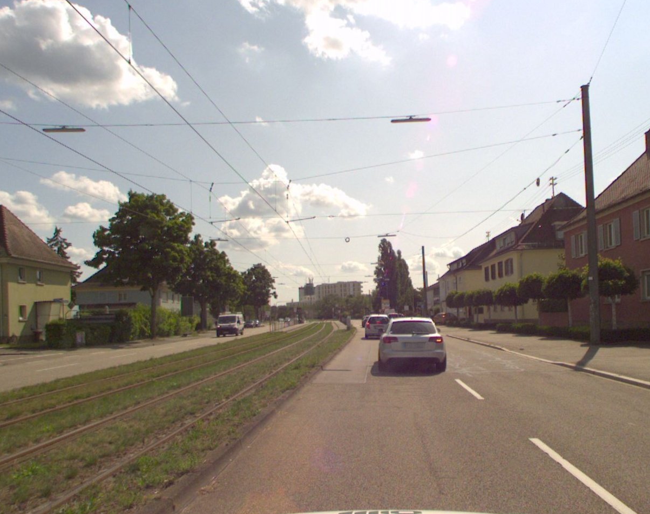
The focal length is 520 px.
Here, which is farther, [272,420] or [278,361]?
[278,361]

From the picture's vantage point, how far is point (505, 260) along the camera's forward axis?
47321mm

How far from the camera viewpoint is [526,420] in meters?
6.98

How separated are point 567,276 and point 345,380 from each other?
19201 mm

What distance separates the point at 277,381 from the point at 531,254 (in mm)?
37303

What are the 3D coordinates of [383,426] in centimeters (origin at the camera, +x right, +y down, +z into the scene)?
(84, 233, 705)

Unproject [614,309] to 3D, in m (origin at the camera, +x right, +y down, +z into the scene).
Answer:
(12.91, 2.29, 22.03)

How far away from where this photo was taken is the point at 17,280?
134 feet

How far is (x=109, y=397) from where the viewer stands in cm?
1075

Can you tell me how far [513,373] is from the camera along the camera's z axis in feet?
41.6

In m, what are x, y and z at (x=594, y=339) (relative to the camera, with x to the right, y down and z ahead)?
(11.76, 3.52, 21.52)

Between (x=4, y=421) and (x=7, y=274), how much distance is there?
3540 centimetres

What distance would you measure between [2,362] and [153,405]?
20891mm

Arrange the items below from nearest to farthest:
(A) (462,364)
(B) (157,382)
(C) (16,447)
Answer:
1. (C) (16,447)
2. (B) (157,382)
3. (A) (462,364)

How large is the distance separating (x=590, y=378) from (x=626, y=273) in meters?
12.7

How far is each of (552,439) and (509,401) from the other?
2.80 m

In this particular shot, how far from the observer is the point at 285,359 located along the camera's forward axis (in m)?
18.4

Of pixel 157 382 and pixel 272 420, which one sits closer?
pixel 272 420

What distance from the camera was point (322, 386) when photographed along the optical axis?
36.1 ft

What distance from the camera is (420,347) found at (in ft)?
42.6

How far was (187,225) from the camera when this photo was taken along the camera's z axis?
147ft

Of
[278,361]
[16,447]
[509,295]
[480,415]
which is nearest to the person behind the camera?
[16,447]

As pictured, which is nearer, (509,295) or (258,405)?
(258,405)
